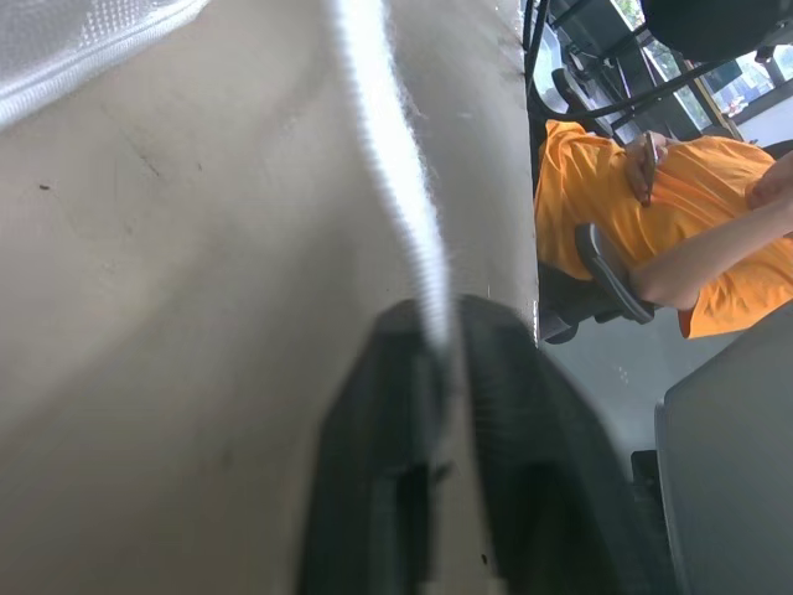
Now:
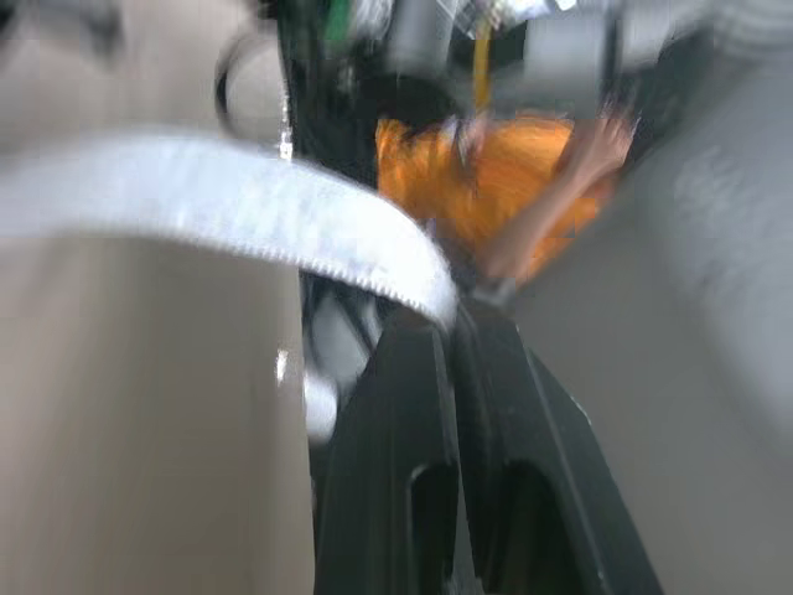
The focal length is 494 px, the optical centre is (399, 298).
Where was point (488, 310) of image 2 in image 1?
on the gripper
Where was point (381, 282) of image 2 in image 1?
moved
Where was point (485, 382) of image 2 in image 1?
on the gripper
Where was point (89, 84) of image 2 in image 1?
out of view
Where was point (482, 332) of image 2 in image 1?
on the gripper
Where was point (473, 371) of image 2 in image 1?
on the gripper
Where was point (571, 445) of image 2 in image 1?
on the gripper
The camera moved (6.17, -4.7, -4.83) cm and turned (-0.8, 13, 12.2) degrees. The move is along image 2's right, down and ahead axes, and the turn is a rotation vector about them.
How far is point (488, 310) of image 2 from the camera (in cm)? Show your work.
Same point in image 1: it moves with the camera, so can't triangulate
Depth by eye ≈ 7.7 cm
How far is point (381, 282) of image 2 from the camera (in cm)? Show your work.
Same point in image 1: it moved, so can't triangulate
Depth by eye ≈ 7.7 cm
